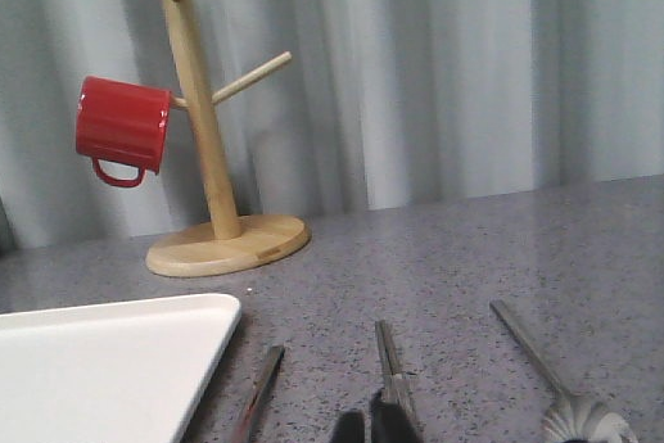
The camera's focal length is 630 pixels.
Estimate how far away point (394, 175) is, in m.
0.646
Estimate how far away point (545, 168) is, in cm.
65.5
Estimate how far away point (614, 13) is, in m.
0.599
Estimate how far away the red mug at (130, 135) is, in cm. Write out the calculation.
Real size ~ 6.5 cm
Edges: (77, 127), (163, 141)
Size in pixels = sqrt((163 - 77)**2 + (141 - 127)**2) = 87 px
Depth = focal length * real size / size in pixels = 630 * 6.5 / 87 = 47.1 cm
